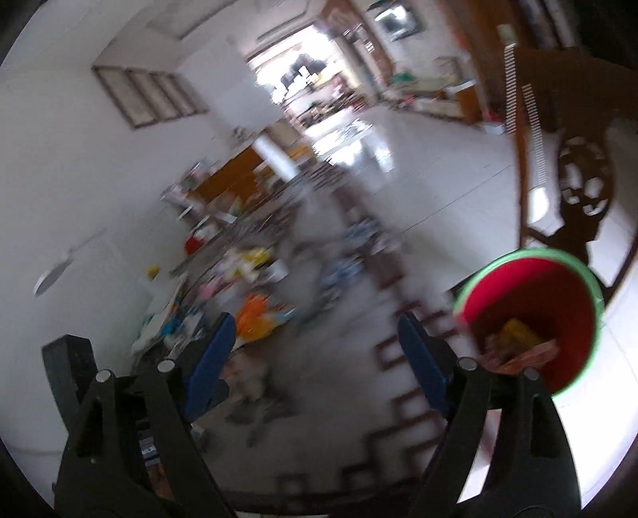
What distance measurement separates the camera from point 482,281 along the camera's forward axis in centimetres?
31.6

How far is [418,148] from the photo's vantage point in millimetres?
2085

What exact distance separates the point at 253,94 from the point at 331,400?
387.5 centimetres

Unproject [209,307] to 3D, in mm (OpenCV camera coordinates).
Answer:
(-204, 109, 426)

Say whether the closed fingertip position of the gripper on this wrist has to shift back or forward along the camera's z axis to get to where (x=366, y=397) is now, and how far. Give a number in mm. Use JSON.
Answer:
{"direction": "forward", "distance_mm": 94}

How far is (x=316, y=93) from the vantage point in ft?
14.163

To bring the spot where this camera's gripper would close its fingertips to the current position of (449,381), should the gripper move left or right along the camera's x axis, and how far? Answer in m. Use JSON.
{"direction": "right", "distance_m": 0.042}

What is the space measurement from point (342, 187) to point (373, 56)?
4096 millimetres

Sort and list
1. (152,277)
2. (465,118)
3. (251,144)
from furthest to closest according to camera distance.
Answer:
(465,118)
(251,144)
(152,277)

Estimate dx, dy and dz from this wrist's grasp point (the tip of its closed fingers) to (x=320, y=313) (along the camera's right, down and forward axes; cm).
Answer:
(0.3, 5.6, 22.2)

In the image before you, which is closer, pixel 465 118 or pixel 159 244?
pixel 159 244

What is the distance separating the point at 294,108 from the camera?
4.411 m

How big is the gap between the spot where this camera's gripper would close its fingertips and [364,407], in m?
0.163

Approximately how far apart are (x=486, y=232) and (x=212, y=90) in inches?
143.61

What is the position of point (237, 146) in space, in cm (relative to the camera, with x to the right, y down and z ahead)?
(-114.2, -149.7, 318.4)

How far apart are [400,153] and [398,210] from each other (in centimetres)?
91.8

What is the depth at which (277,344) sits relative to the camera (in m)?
0.353

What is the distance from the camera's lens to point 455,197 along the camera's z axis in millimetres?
1385

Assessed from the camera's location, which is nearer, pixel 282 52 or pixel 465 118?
pixel 465 118

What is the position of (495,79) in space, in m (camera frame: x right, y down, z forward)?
(1.566, -1.503, 1.320)

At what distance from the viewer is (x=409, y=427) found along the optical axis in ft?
0.570

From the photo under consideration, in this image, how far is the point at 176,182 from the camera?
4.350 ft

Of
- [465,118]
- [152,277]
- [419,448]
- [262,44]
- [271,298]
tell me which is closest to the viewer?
[419,448]

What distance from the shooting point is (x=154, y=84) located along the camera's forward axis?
1.598 metres

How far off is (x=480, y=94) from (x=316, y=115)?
3.622 metres

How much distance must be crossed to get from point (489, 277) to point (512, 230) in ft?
3.297

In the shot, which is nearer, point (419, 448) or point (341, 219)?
point (419, 448)
